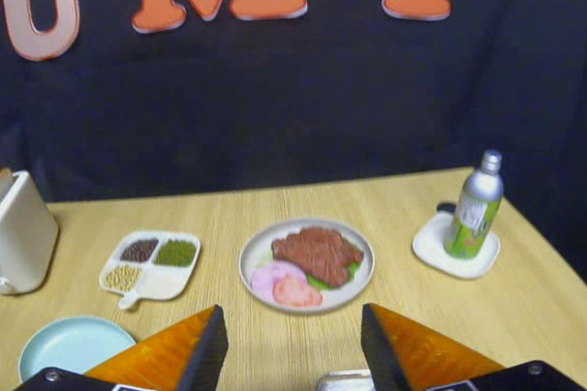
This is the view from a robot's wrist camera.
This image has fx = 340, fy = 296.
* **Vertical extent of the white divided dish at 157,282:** 18 mm
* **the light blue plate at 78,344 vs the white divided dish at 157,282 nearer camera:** the light blue plate
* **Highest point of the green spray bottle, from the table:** 191 mm
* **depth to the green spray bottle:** 435 mm
